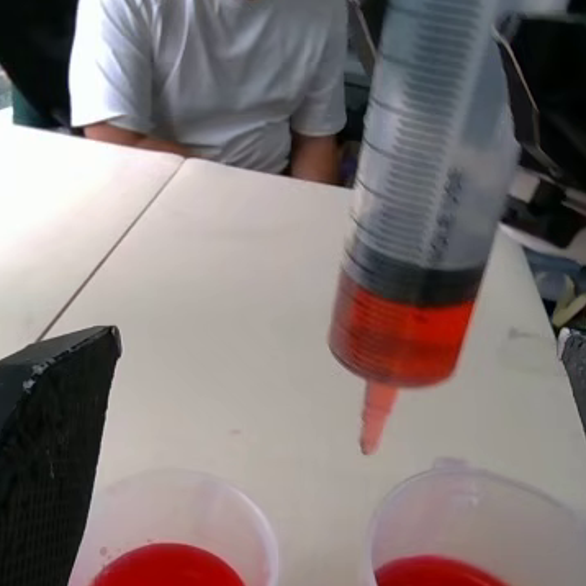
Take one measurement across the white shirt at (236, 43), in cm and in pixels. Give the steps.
Real size: about 44.4 cm
Edges: (78, 5), (342, 69)
Size in the image = sqrt((342 - 78)^2 + (69 - 5)^2) = 272 px
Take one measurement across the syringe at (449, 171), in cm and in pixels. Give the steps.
Real size: about 3.7 cm
Edges: (362, 149), (508, 186)
Size in the image = sqrt((508 - 362)^2 + (186 - 149)^2) = 151 px
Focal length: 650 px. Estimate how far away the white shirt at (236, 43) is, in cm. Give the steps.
Depth = focal length * real size / size in the image = 650 * 44.4 / 272 = 106.1 cm
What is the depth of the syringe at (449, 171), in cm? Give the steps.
Depth = focal length * real size / size in the image = 650 * 3.7 / 151 = 15.9 cm
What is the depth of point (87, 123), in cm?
98.9
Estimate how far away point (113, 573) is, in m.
0.25
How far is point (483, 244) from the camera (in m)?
0.17
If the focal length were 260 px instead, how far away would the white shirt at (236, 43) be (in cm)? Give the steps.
Depth = focal length * real size / size in the image = 260 * 44.4 / 272 = 42.4 cm
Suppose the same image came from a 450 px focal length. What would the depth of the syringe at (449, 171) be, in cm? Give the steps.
Depth = focal length * real size / size in the image = 450 * 3.7 / 151 = 11.0 cm
